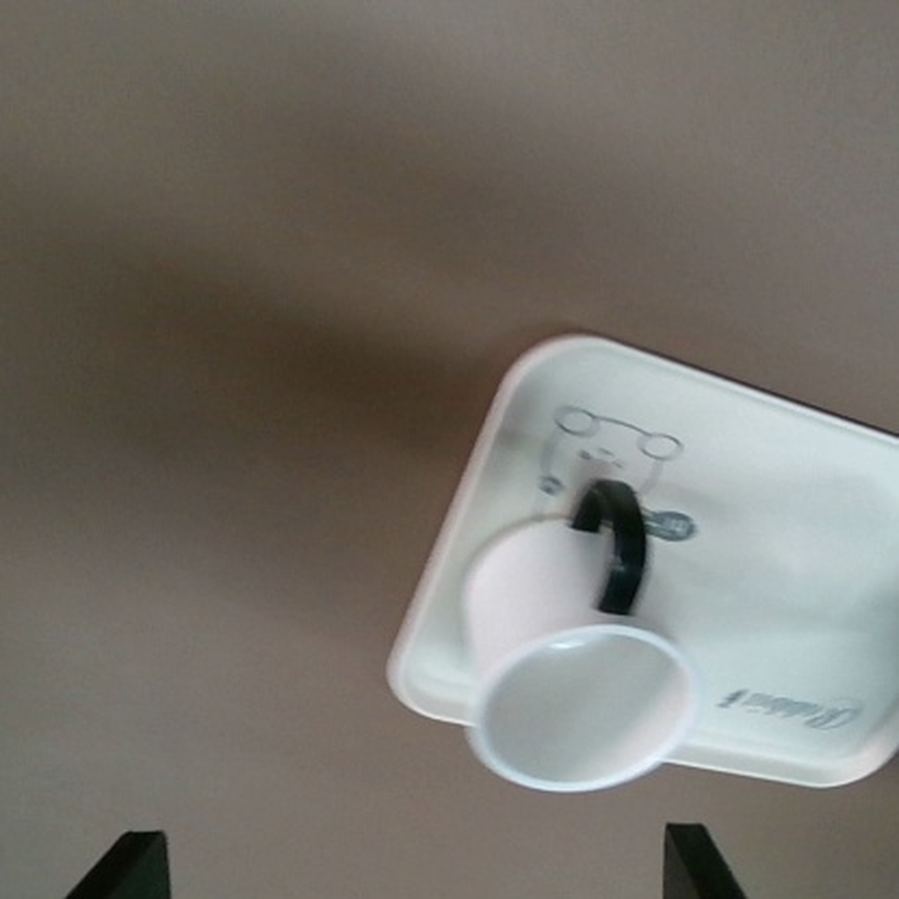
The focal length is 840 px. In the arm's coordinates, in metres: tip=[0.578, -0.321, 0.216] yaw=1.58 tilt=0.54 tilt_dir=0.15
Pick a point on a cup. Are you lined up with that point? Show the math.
Cup: at (538, 633)
Where the gripper would land: (400, 370)
Gap right in the picture ≈ 0.046 m
Gap up in the picture ≈ -0.075 m
Picture right, in the arm's axes = (cos(yaw), sin(yaw)) = (cos(1.58), sin(1.58)) = (-0.009, 1.000)
Picture up, in the arm's axes = (-sin(yaw), cos(yaw)) = (-1.000, -0.009)
Move = gap right × picture right + gap up × picture up = 0.046 × (-0.009, 1.000) + (-0.075) × (-1.000, -0.009) = (0.075, 0.047) m
Target = tip + move = (0.578, -0.321) + (0.075, 0.047) = (0.653, -0.274) m
Distance to move = √(0.075² + 0.047²) = 0.089 m
Lined up (within 0.02 m)? 0.089 ≥ 0.02, so no
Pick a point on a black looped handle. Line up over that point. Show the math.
Black looped handle: at (609, 503)
Where the gripper would land: (400, 370)
Gap right in the picture ≈ 0.080 m
Gap up in the picture ≈ -0.041 m
Picture right, in the arm's axes = (cos(yaw), sin(yaw)) = (cos(1.58), sin(1.58)) = (-0.009, 1.000)
Picture up, in the arm's axes = (-sin(yaw), cos(yaw)) = (-1.000, -0.009)
Move = gap right × picture right + gap up × picture up = 0.080 × (-0.009, 1.000) + (-0.041) × (-1.000, -0.009) = (0.040, 0.080) m
Target = tip + move = (0.578, -0.321) + (0.040, 0.080) = (0.618, -0.241) m
Distance to move = √(0.040² + 0.080²) = 0.089 m
Lined up before the move (within 0.02 m)? 0.089 ≥ 0.02, so no
